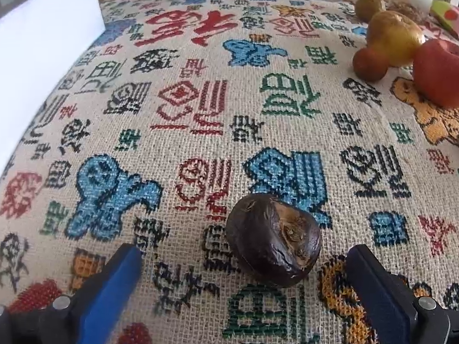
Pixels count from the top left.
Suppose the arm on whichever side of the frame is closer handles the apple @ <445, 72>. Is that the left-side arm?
No
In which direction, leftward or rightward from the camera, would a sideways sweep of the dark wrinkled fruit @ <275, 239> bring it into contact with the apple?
Rightward
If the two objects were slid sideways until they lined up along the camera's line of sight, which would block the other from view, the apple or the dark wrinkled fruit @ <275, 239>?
The dark wrinkled fruit
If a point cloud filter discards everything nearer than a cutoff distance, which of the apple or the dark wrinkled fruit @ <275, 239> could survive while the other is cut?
The apple
